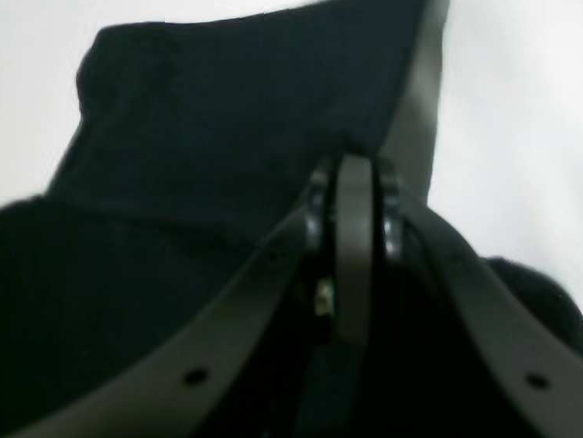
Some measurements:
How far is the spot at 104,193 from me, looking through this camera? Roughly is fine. Around 22 cm
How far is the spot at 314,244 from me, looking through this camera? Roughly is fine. Around 9 cm
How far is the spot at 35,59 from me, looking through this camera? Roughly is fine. Around 26 cm
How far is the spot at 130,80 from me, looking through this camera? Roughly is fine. Around 21 cm
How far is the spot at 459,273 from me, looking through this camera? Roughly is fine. Around 8 cm
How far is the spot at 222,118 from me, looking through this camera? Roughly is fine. Around 19 cm
